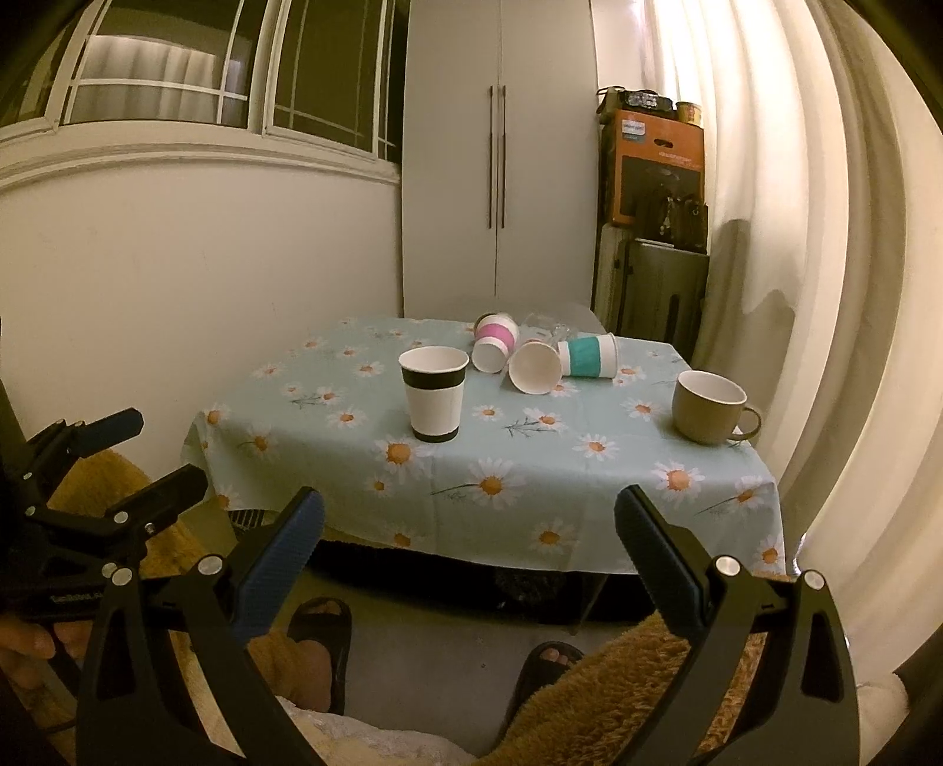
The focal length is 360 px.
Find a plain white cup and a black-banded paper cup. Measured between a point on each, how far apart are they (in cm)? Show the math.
Plain white cup: at (535, 367), depth ~ 49.8 cm
Black-banded paper cup: at (434, 393), depth ~ 36.6 cm
Gap across the image ~ 13.3 cm
Depth gap = 49.8 - 36.6 = 13.2 cm
Distance = sqrt(gap across the image**2 + depth gap**2) = sqrt(13.3**2 + 13.2**2) = 18.7 cm
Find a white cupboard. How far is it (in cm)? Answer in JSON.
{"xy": [501, 148], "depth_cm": 149.7}
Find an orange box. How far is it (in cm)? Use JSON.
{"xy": [658, 171], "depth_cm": 115.2}
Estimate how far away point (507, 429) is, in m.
0.424
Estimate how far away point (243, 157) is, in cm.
67.5
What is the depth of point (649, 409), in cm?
46.8
